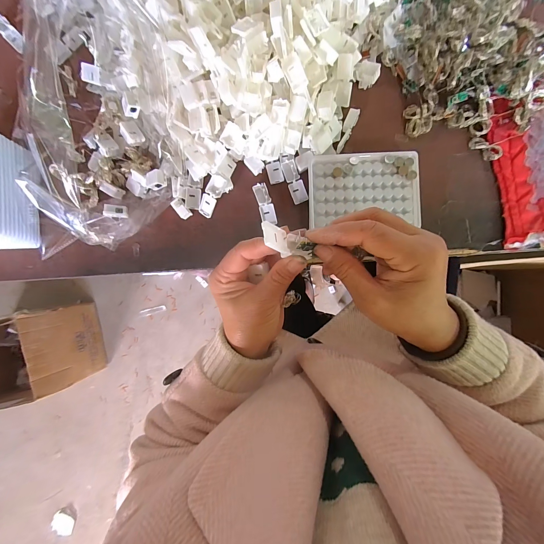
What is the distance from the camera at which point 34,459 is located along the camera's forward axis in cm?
113.6

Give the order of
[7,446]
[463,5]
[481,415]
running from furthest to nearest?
[7,446] > [463,5] > [481,415]

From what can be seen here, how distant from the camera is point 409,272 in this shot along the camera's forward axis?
7.20 inches

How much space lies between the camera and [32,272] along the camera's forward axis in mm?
373

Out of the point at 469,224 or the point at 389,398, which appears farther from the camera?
the point at 469,224

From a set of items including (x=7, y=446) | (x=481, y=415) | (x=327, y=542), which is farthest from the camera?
(x=7, y=446)

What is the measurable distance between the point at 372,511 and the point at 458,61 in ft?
1.53

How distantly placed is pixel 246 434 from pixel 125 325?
3.454 feet

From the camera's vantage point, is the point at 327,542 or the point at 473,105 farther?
the point at 473,105

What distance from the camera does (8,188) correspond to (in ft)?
1.09

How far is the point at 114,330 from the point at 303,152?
3.571 ft

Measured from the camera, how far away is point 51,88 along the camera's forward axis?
33.9 centimetres

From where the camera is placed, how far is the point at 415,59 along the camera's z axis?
0.34 metres

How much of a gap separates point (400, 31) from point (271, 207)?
0.26 meters

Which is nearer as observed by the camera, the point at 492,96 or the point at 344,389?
the point at 344,389

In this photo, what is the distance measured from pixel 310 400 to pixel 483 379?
14.9cm

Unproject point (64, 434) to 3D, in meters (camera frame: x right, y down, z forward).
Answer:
(-0.850, 0.668, 1.105)

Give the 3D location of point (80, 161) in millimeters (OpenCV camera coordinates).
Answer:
(-266, -153, 374)

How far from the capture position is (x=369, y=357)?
0.40m

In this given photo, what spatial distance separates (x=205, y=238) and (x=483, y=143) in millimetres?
382

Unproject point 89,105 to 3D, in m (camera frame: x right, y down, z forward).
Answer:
(-0.251, -0.229, 0.371)

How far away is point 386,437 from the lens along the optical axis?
17.6cm

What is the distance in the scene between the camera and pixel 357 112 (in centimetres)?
34.5
